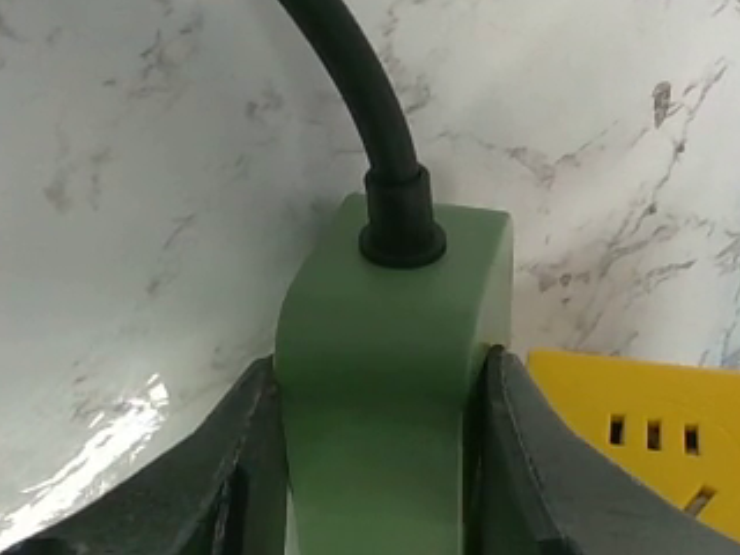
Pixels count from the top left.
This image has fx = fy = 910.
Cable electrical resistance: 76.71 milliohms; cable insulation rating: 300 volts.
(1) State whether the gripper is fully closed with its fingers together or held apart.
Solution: Held apart, partly open
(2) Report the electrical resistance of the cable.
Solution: The cable's electrical resistance is 76.71 milliohms.
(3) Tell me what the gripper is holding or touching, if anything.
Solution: It appears to be gripping a green block-shaped object with a black cable coming out of its end.
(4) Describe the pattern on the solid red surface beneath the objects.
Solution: The surface isn't solid red; it is white with grey-brown marble-like veining.
(5) So how far is the surface at (x=315, y=287) from the spot @ (x=387, y=334)? Reply in plain English.
Solution: Straight-line distance, the surface at (x=315, y=287) to the spot @ (x=387, y=334): 1.4 cm.
